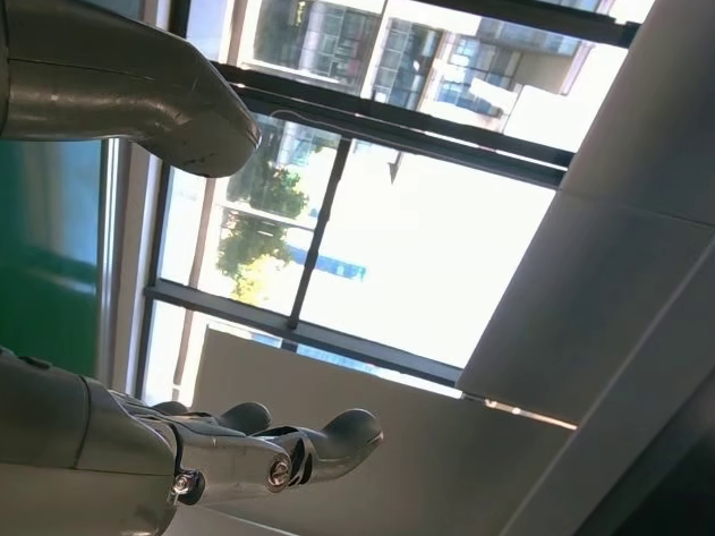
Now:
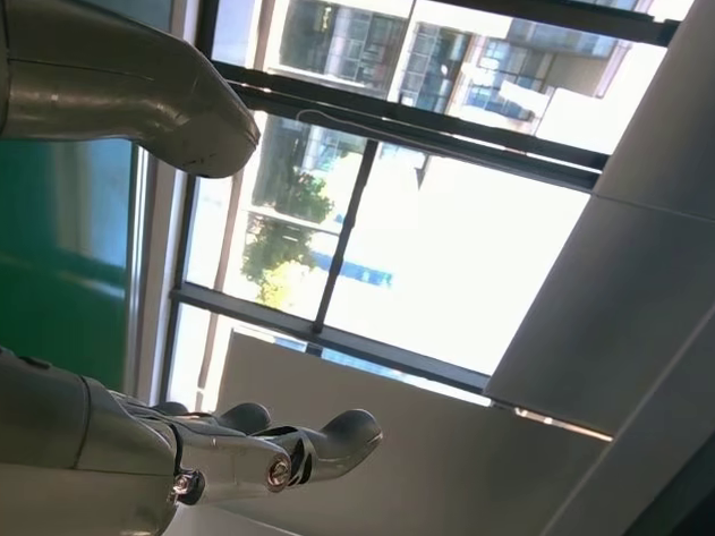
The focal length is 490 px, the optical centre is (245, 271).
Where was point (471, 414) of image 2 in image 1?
[444, 406]
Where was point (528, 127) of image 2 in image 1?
[497, 124]
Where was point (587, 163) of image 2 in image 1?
[553, 161]
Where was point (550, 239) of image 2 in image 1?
[518, 234]
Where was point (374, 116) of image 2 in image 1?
[348, 112]
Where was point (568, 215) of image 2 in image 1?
[534, 211]
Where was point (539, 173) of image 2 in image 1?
[508, 170]
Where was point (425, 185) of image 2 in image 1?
[398, 180]
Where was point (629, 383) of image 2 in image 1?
[592, 373]
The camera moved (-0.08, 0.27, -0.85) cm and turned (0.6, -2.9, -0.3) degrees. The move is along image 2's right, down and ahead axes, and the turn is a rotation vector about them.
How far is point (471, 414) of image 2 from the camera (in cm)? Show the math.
In image 1: (444, 406)
Lens distortion: small
Corrected for the turn = (444, 406) rotated by (-0.6, 2.9, 0.3) degrees = (473, 416)
Shift in x = 473 - 471 = 2 px, too small to triangulate
Estimated depth: about 234.9 cm
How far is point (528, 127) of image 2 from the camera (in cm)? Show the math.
In image 1: (497, 124)
Lens distortion: small
Corrected for the turn = (497, 124) rotated by (-0.6, 2.9, 0.3) degrees = (529, 127)
Shift in x = 529 - 528 = 1 px, too small to triangulate
Estimated depth: about 206.7 cm
